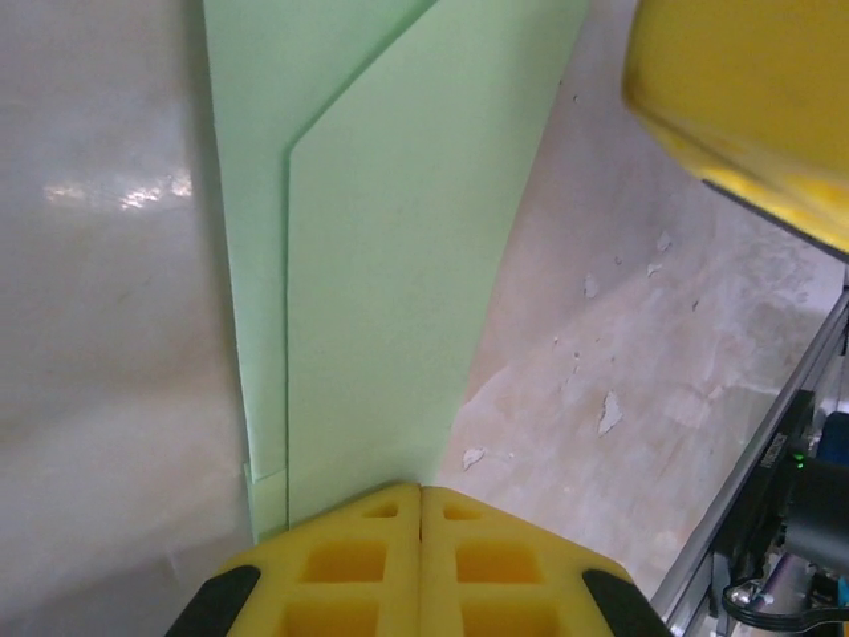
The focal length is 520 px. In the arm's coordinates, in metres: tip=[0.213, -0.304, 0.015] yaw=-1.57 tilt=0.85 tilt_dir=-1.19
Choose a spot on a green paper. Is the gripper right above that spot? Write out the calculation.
Green paper: at (407, 175)
Going straight down, the gripper lands at: (405, 505)
Gap right in the picture ≈ -0.005 m
Gap up in the picture ≈ 0.058 m
Picture right, in the arm's axes = (cos(yaw), sin(yaw)) = (cos(-1.57), sin(-1.57)) = (0.001, -1.000)
Picture up, in the arm's axes = (-sin(yaw), cos(yaw)) = (1.000, 0.001)
Move = gap right × picture right + gap up × picture up = -0.005 × (0.001, -1.000) + 0.058 × (1.000, 0.001) = (0.058, 0.005) m
New position = tip + move = (0.213, -0.304) + (0.058, 0.005) = (0.271, -0.299) m
Distance to move = √(0.058² + 0.005²) = 0.058 m
Lined up (within 0.02 m)? 0.058 ≥ 0.02, so no
